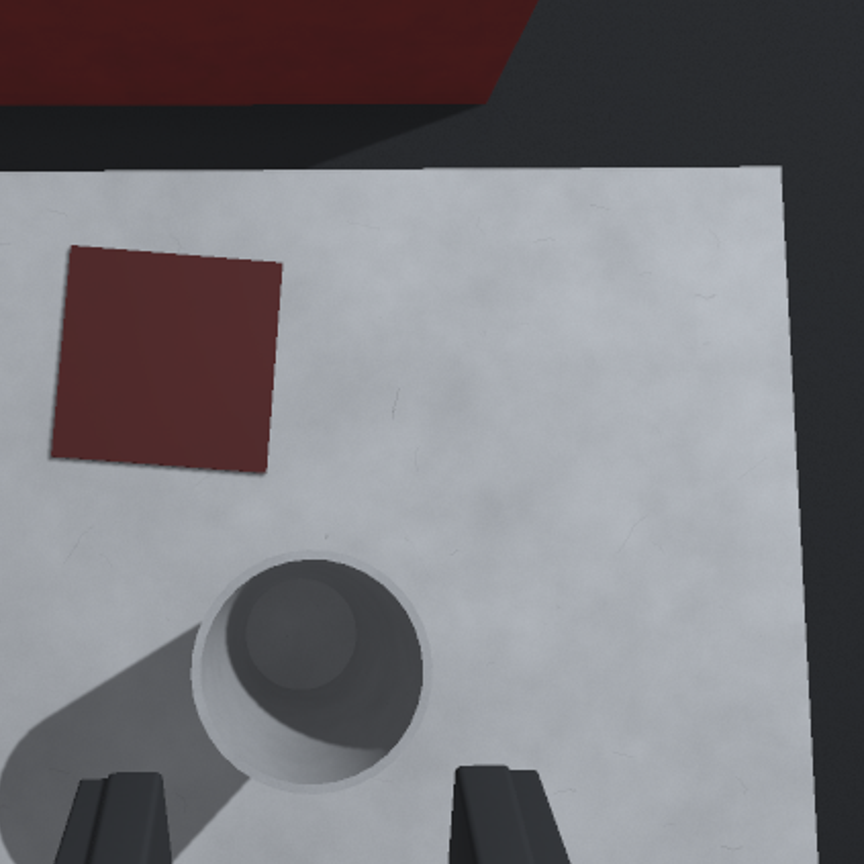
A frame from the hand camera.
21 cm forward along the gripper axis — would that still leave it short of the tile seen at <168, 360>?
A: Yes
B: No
A
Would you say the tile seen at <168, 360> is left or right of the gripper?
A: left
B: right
A
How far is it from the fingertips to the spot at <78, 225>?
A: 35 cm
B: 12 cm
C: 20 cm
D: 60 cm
A
